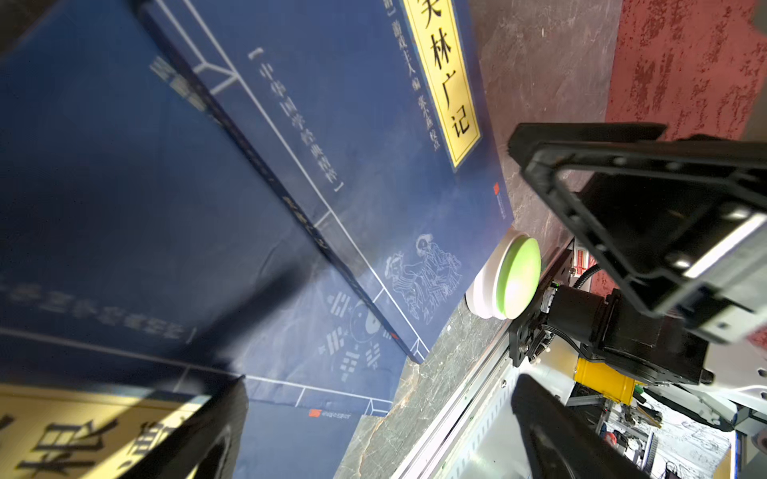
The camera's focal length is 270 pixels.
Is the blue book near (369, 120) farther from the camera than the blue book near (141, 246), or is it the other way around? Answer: the blue book near (369, 120)
